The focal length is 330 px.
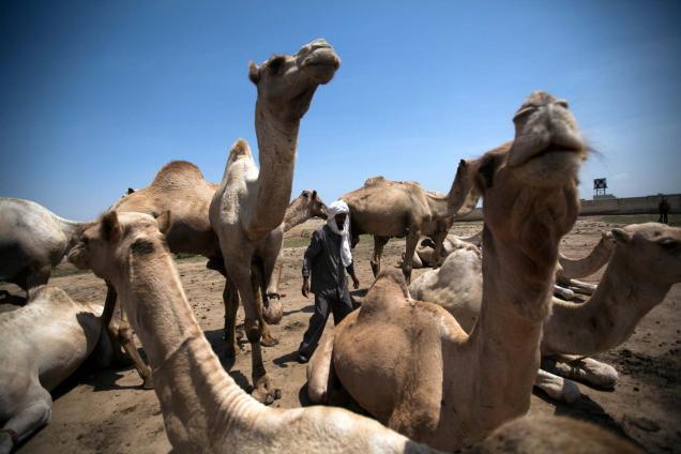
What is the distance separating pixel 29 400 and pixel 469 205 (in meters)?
9.25

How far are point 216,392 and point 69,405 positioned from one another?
12.0 ft

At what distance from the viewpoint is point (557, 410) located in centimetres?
324

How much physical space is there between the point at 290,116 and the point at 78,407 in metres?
4.15

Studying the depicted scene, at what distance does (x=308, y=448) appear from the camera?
1271 mm

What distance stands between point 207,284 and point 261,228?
792cm

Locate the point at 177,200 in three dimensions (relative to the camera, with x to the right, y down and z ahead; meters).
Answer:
(-2.59, -0.42, 5.29)

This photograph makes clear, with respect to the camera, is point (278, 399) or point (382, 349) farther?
point (278, 399)

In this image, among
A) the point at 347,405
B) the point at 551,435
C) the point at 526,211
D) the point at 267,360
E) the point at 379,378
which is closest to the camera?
the point at 551,435

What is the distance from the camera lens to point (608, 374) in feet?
11.7

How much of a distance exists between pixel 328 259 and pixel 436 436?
10.4 ft

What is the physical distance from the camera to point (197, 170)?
5926 mm

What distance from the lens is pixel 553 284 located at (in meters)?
1.42

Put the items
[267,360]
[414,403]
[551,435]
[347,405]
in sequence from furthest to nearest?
[267,360] → [347,405] → [414,403] → [551,435]

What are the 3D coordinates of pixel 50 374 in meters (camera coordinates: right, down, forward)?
(-3.33, 1.69, 3.84)

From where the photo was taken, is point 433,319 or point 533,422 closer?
point 533,422

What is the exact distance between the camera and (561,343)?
3014mm

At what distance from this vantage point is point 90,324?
464 centimetres

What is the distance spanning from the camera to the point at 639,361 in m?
4.14

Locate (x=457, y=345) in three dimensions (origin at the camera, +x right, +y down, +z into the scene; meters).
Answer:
(0.75, 0.76, 2.13)

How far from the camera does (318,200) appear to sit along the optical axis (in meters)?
8.00

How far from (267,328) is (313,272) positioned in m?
1.37

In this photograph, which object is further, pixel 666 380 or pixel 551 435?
pixel 666 380
